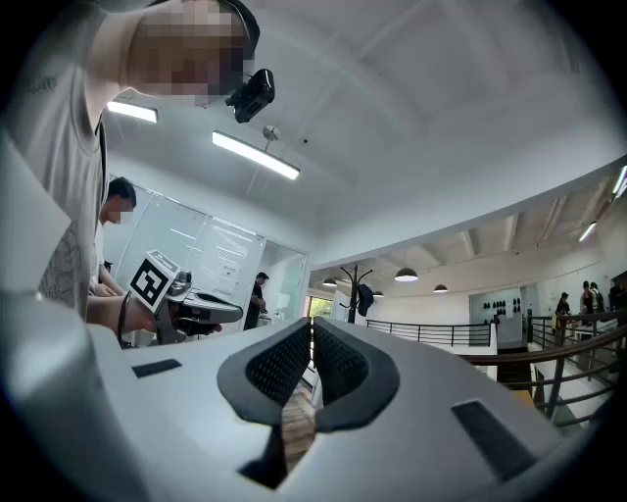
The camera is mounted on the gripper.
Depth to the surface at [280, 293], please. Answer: Approximately 3.025 metres
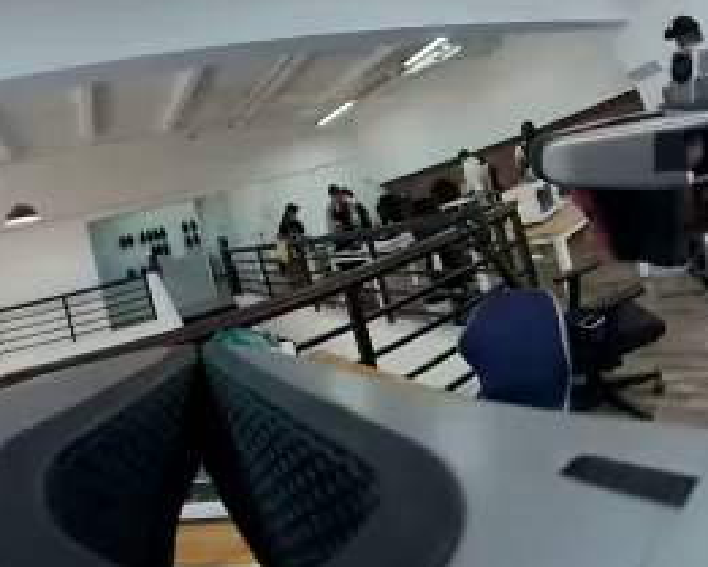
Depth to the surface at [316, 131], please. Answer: Approximately 6.489 metres
